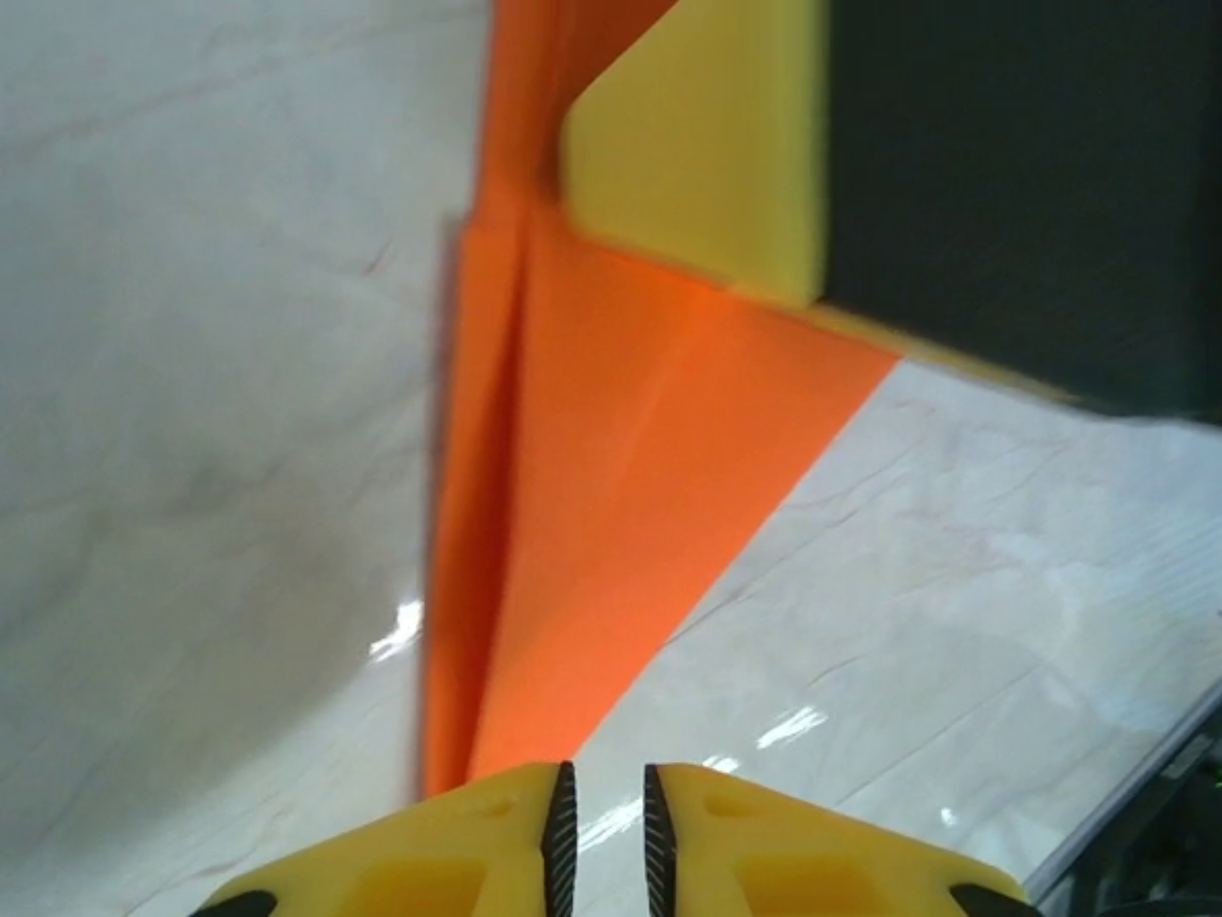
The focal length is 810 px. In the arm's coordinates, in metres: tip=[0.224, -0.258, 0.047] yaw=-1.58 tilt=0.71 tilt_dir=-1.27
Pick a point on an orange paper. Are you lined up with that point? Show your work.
Orange paper: pixel (639, 411)
Going straight down, the gripper lands at: (465, 697)
Offset right in the image ≈ 0.031 m
Offset up in the image ≈ 0.038 m
Image right, in the arm's axes = (cos(yaw), sin(yaw)) = (cos(-1.58), sin(-1.58)) = (-0.009, -1.000)
Image up, in the arm's axes = (-sin(yaw), cos(yaw)) = (1.000, -0.009)
Move = offset right × image right + offset up × image up = 0.031 × (-0.009, -1.000) + 0.038 × (1.000, -0.009) = (0.038, -0.031) m
Target = tip + move = (0.224, -0.258) + (0.038, -0.031) = (0.262, -0.289) m
Distance to move = √(0.038² + (-0.031)²) = 0.049 m
Lined up (within 0.02 m)? 0.049 ≥ 0.02, so no
